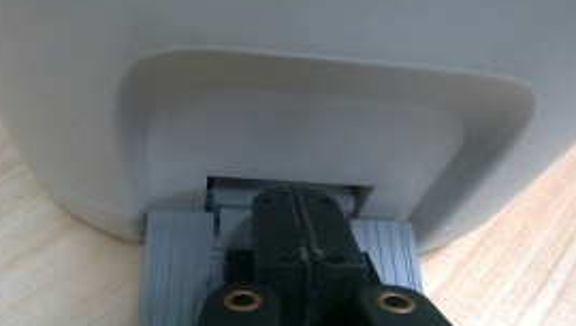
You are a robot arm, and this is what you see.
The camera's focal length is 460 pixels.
Of the two, the spot at 372,290 and the spot at 545,192, which one is farther back?
the spot at 545,192
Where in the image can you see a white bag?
can't see any white bag
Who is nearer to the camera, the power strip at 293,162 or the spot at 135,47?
no power strip visible
Let me know the depth of the pedal at 182,261. (Unit: cm)
9.2 cm
What's the camera depth reading for the spot at 229,20 in cm?
6.4 cm
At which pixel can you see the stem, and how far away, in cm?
not in the image
